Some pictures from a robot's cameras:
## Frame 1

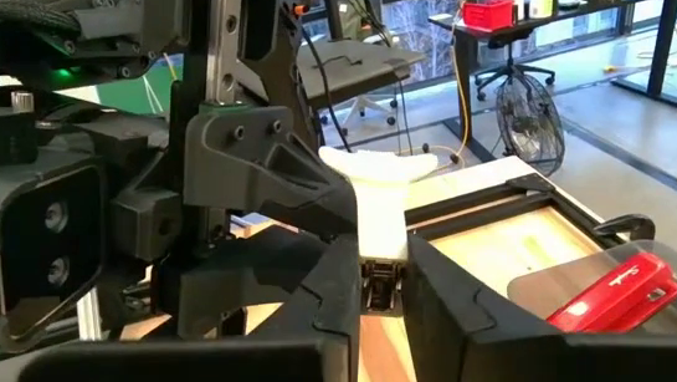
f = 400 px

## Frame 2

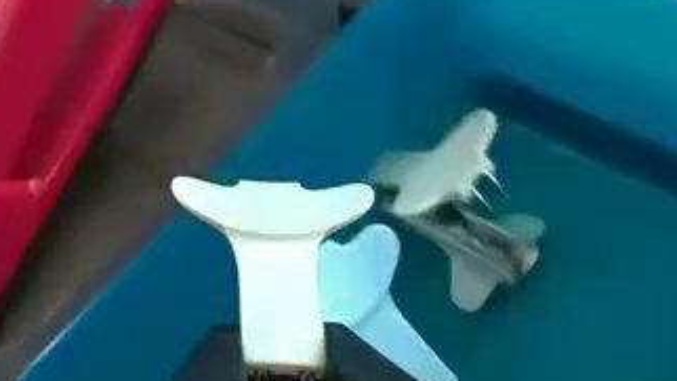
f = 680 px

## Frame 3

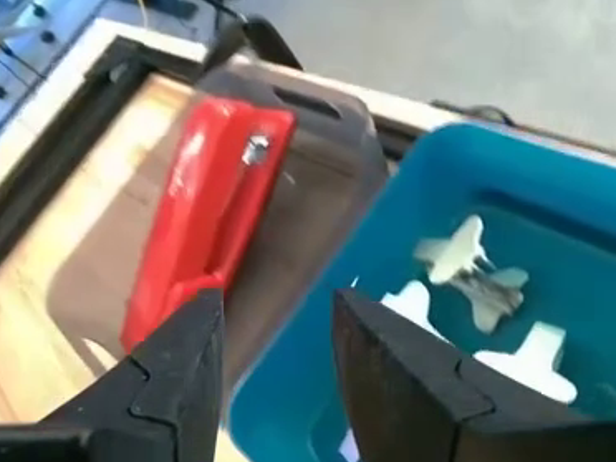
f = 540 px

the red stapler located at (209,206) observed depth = 12.2 in
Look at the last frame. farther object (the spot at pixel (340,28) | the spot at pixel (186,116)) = the spot at pixel (340,28)
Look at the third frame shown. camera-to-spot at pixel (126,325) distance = 12.4 in
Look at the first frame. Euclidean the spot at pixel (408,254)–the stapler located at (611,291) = 16.9 in
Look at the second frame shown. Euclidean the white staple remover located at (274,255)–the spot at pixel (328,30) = 5.6 in
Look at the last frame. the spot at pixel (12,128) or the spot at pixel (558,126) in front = the spot at pixel (12,128)
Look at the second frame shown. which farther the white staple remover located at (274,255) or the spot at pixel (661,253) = the spot at pixel (661,253)
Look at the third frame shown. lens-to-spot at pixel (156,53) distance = 20.3 in
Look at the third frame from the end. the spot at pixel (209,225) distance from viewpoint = 6.1 in
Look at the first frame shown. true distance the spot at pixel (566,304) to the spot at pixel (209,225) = 16.5 in
